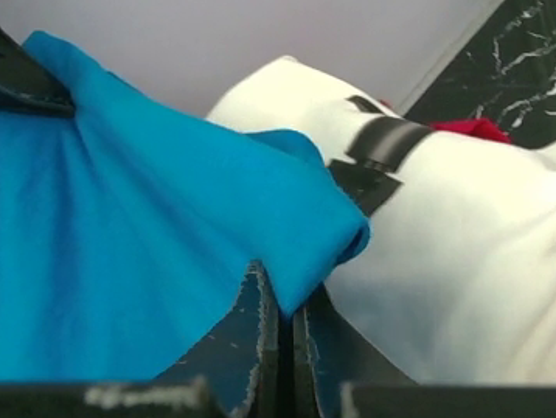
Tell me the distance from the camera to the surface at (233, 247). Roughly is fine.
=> Around 15 cm.
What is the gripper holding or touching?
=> The gripper is pinching a piece of blue cloth.
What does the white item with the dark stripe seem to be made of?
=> It seems to be made of soft fabric.
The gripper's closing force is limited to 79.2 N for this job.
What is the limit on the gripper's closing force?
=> The closing force is limited to 79.2 N.
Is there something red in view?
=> Yes, a small bit.
